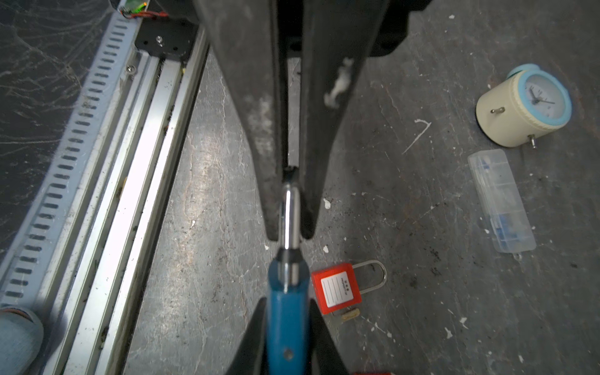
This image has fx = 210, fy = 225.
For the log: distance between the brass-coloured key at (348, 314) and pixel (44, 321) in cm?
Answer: 32.0
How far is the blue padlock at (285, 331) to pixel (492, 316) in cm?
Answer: 33.5
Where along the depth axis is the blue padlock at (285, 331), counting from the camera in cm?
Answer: 6.2
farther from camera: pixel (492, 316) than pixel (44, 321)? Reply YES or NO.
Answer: YES
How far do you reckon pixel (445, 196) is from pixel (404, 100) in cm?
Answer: 14.0
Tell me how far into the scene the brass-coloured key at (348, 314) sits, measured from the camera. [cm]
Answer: 24.3
